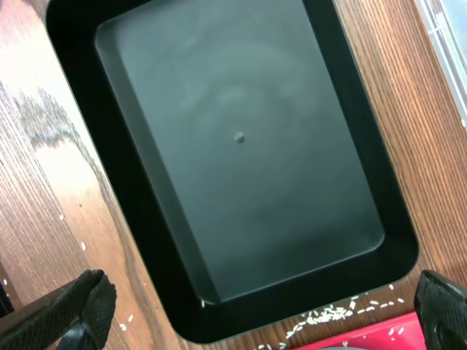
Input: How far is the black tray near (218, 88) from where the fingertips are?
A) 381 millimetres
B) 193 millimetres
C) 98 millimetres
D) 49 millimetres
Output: B
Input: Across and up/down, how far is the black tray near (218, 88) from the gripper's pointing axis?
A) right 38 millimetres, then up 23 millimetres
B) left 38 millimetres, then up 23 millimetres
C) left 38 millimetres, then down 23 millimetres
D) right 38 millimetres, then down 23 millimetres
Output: B
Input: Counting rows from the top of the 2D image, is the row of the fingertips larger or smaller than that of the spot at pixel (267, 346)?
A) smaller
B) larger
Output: A
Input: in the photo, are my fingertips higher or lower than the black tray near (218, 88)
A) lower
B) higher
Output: A
